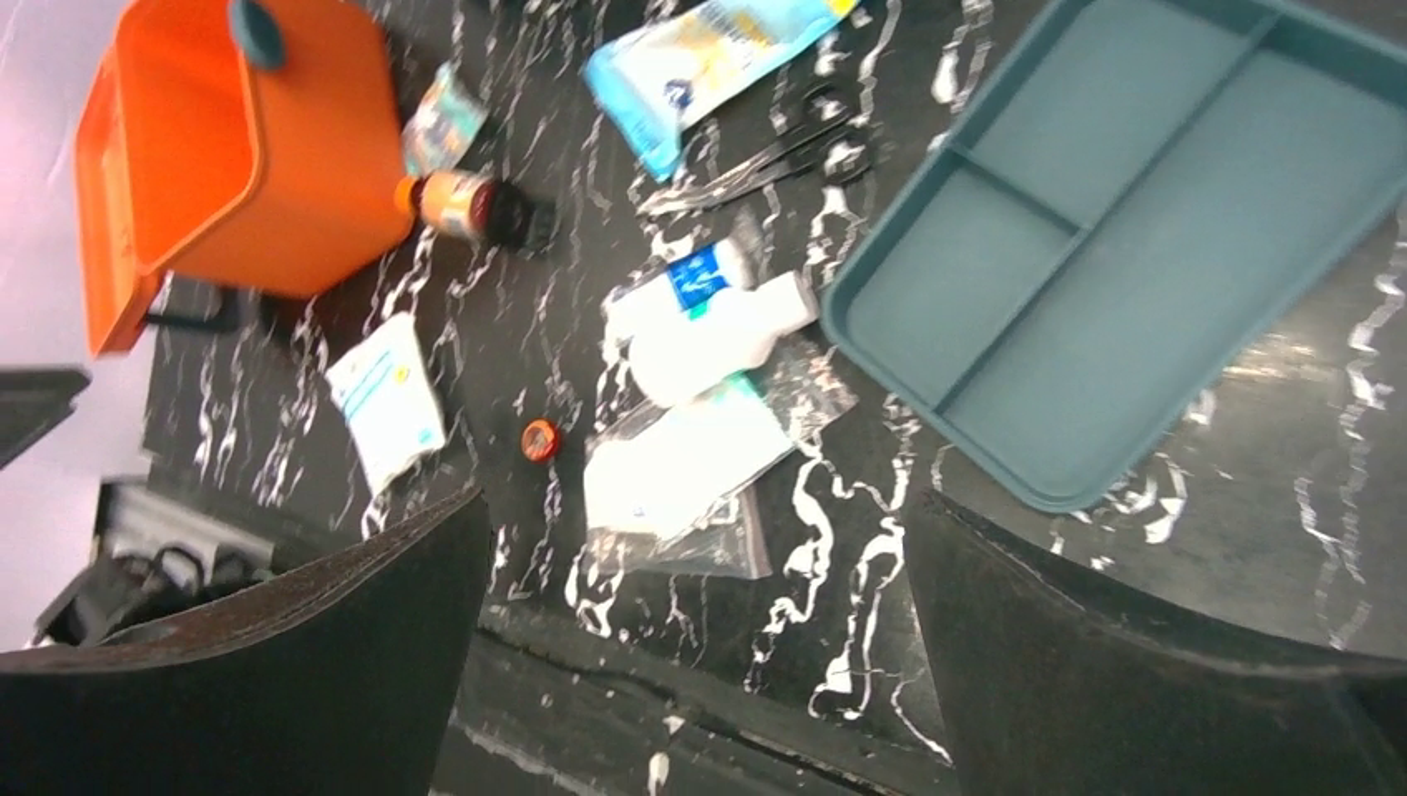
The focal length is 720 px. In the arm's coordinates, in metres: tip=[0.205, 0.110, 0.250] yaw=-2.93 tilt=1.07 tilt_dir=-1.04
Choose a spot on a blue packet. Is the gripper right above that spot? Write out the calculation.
Blue packet: pixel (676, 67)
Going straight down, the gripper lands at: (933, 487)
Offset right in the picture ~ -0.128 m
Offset up in the picture ~ 0.243 m
Picture right, in the arm's axes = (cos(yaw), sin(yaw)) = (cos(-2.93), sin(-2.93)) = (-0.978, -0.210)
Picture up, in the arm's axes = (-sin(yaw), cos(yaw)) = (0.210, -0.978)
Move = offset right * picture right + offset up * picture up = -0.128 * (-0.978, -0.210) + 0.243 * (0.210, -0.978) = (0.176, -0.211) m
New position = tip + move = (0.205, 0.110) + (0.176, -0.211) = (0.381, -0.101) m
Length of the move = sqrt(0.176**2 + (-0.211)**2) = 0.275 m
Lined up (within 0.02 m)? 0.275 >= 0.02, so no
